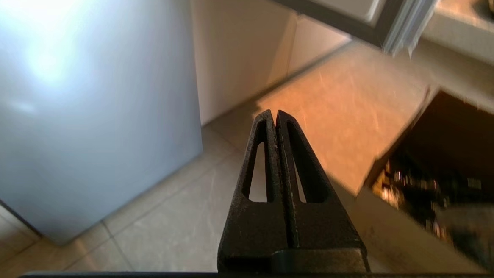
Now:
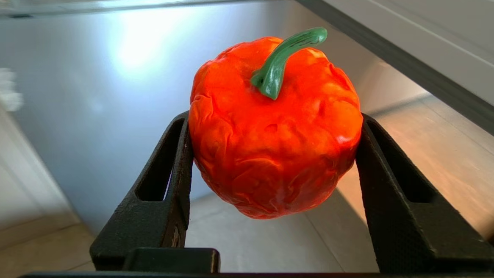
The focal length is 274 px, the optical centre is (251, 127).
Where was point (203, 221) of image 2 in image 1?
[167, 201]
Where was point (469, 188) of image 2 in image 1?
[393, 112]
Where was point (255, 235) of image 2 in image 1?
[220, 200]
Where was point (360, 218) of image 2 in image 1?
hidden
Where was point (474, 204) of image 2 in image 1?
[399, 124]
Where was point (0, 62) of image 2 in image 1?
out of view
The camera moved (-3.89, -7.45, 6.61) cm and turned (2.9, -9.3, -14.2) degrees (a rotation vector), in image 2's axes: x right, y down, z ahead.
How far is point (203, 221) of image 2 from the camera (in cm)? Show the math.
Match in image 1: (167, 201)
Lens distortion: small
Corrected for the turn = (167, 201) rotated by (-2.9, 9.3, 14.2) degrees = (196, 196)
Shift in y = 196 - 221 = -25 px
Pixels from centre = 196 - 127 = 69 px
Depth = (focal length * move down - pixels from centre * move ahead) / shift = (274 * (-7.45) - 69 * 6.61) / (-25) = (-2041.3 - 456.09) / (-25) = -2497.39 / (-25) = 99.9 cm
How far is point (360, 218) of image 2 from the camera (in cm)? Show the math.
Match in image 1: hidden, so can't triangulate
Depth: about 108.7 cm
